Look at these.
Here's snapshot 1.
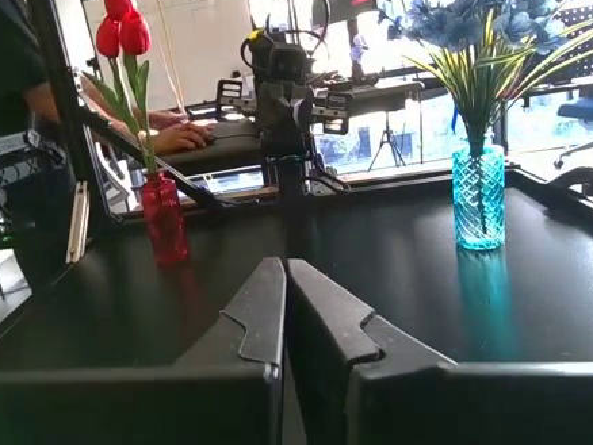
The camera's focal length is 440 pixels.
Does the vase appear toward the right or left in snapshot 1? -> Left.
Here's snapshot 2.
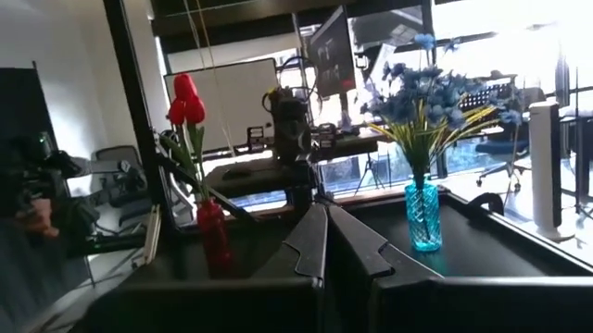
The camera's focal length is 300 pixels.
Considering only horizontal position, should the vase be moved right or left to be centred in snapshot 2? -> Left.
